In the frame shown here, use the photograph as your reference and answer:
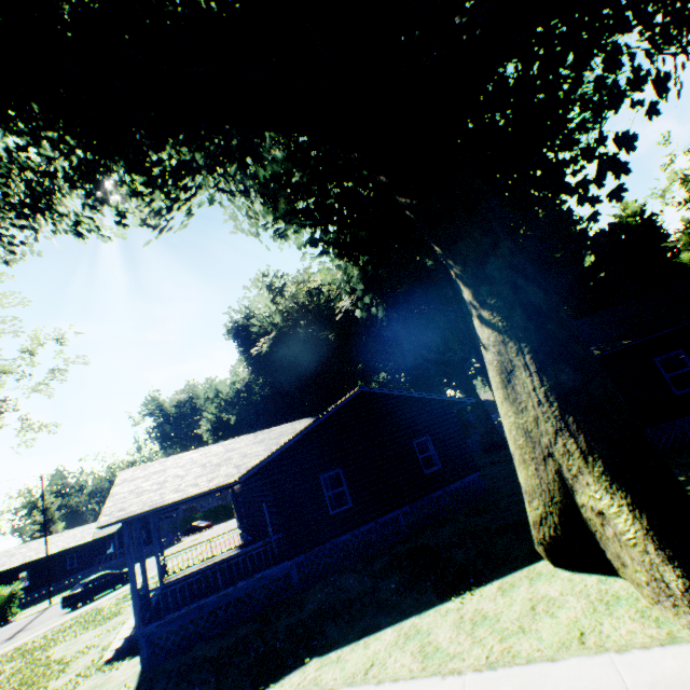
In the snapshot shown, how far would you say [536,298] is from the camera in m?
8.77

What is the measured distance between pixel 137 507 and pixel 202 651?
490 cm

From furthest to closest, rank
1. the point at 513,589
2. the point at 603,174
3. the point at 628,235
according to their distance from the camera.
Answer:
the point at 628,235 > the point at 603,174 > the point at 513,589

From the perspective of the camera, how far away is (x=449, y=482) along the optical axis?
16.7m

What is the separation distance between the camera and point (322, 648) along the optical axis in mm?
8289

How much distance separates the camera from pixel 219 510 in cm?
6291

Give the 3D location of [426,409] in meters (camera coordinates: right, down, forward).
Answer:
(4.22, 3.33, 17.91)

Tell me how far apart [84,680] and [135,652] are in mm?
1456

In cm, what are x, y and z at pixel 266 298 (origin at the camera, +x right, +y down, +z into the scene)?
(-703, -422, 3105)

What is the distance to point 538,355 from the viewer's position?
8.31 m

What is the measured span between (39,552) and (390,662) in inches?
2176

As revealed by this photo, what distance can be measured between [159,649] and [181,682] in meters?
2.57

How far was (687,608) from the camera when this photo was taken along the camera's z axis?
5293 mm

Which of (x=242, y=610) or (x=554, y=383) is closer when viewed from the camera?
(x=554, y=383)

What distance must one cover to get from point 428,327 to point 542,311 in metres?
18.0

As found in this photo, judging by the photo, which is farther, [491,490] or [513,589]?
[491,490]

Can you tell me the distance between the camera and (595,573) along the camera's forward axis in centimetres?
747

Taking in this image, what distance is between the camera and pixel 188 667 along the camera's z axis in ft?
32.0

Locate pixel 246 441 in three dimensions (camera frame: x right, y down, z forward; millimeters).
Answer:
(-5089, 4978, 17797)

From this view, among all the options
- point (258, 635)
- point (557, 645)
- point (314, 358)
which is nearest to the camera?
point (557, 645)

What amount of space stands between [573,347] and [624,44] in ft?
34.0

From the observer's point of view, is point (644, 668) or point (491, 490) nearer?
point (644, 668)

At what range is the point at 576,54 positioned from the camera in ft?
32.9
